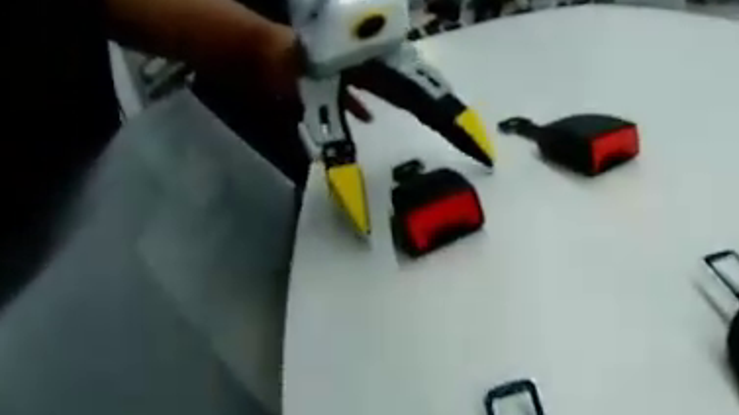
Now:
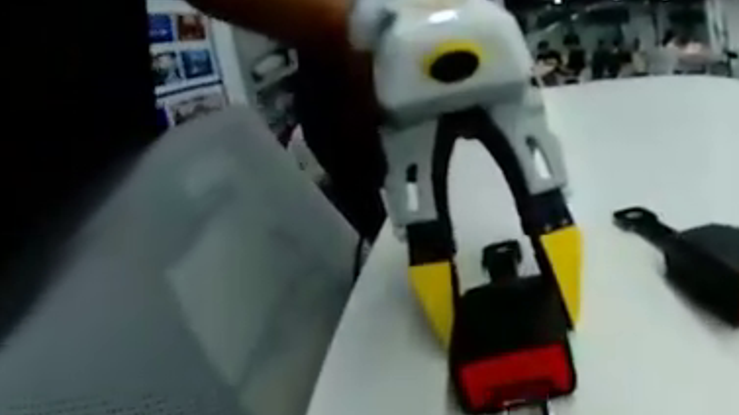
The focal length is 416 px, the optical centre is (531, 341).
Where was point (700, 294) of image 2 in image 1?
[565, 161]
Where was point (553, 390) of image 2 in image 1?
[468, 224]
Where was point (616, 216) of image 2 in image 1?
[500, 125]
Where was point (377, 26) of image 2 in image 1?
[314, 6]
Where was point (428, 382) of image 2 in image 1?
[374, 253]
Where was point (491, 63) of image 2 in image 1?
[395, 21]
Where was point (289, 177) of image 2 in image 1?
[227, 142]
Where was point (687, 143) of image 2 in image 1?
[560, 65]
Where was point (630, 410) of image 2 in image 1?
[519, 234]
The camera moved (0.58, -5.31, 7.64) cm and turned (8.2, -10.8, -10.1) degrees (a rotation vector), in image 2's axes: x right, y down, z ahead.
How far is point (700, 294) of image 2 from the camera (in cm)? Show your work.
Match in image 1: (565, 161)
Lens distortion: too large to triangulate
Estimated depth: about 21.0 cm
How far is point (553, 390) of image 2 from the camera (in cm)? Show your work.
Match in image 1: (468, 224)
Lens distortion: small
With the camera's turn undone = (468, 224) rotated by (-8.2, 10.8, 10.1) degrees = (563, 285)
Disparity in y = 285 - 390 = -105 px
Pixels from centre = 285 - 341 = -56 px
Depth = (focal length * move down - pixels from centre * move ahead) / disparity = (416 * (-5.31) - (-56) * 7.64) / (-105) = (-2208.96 - (-427.84)) / (-105) = -1781.12 / (-105) = 17.0 cm
